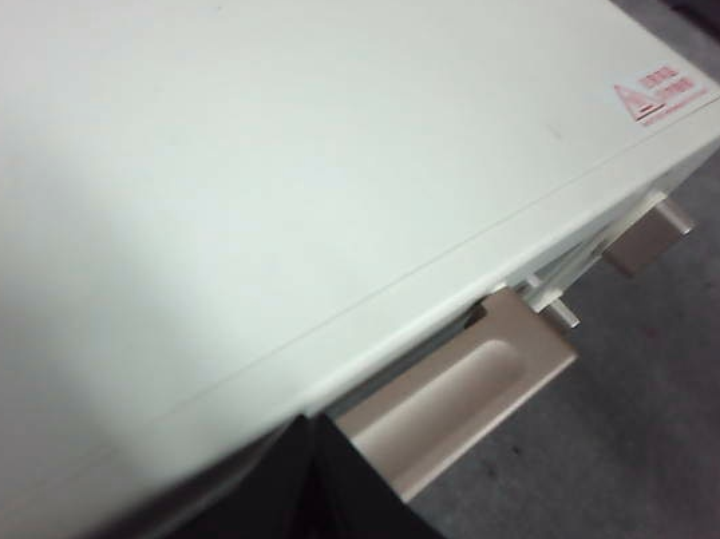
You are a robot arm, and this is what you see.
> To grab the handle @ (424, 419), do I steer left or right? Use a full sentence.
To reach the handle @ (424, 419), the hand has to go right.
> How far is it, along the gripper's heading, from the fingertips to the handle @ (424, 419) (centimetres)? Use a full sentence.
The remaining forward travel before the fingers are even with the handle @ (424, 419) is 1.5 cm.
